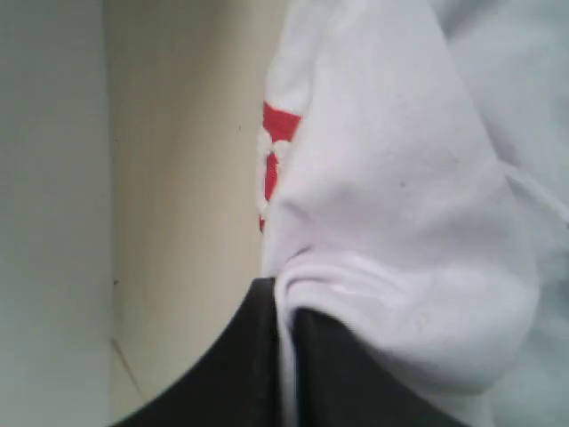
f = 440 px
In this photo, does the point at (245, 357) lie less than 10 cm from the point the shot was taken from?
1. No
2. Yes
2.
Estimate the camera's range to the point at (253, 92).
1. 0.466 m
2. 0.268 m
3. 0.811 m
2.
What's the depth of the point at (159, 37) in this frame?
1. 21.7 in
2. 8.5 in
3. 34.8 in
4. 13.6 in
4.
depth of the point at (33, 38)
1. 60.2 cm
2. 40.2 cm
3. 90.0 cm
2.
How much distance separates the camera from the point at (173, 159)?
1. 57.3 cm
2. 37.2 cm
2.
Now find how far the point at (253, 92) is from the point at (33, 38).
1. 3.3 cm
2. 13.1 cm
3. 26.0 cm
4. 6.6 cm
3.
